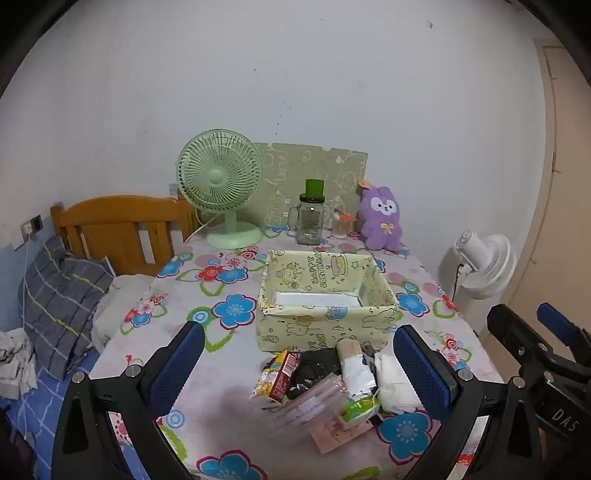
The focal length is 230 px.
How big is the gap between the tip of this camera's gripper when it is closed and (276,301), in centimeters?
28.7

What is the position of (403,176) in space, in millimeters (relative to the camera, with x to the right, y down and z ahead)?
(376, -289, 706)

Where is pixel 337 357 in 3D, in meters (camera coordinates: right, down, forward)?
(0.056, 0.141, 0.299)

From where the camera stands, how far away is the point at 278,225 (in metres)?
0.78

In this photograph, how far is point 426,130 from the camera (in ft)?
2.07

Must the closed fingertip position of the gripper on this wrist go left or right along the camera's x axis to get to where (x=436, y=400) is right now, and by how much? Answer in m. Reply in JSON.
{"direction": "right", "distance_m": 0.050}

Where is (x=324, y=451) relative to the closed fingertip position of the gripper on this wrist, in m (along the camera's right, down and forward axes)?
(0.032, 0.194, 0.065)

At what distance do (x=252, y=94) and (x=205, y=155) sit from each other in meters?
0.31

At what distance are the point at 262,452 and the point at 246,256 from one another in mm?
497

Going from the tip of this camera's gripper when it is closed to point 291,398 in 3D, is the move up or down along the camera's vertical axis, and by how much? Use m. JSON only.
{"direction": "down", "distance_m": 0.143}

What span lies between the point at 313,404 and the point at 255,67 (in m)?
0.86

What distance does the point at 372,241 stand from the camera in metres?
0.67

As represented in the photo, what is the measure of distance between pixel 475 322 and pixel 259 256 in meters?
1.35

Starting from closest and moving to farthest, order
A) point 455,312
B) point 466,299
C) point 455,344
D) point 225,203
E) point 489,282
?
point 455,344 < point 455,312 < point 225,203 < point 489,282 < point 466,299

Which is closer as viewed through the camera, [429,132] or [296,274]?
[296,274]

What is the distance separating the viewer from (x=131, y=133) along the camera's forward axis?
0.59m

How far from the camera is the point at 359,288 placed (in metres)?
0.43

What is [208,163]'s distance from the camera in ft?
1.58

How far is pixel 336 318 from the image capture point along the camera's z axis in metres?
0.28

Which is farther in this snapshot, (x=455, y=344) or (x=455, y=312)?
(x=455, y=312)

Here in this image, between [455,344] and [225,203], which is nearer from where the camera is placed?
[455,344]

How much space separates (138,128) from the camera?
58.5 centimetres

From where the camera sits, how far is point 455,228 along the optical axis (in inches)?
31.06

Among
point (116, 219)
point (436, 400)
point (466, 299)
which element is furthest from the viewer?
point (466, 299)

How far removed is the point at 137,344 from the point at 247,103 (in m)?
0.72

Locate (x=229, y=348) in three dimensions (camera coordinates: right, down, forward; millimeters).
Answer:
(-117, 156, 358)

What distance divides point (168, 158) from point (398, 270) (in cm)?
82.9
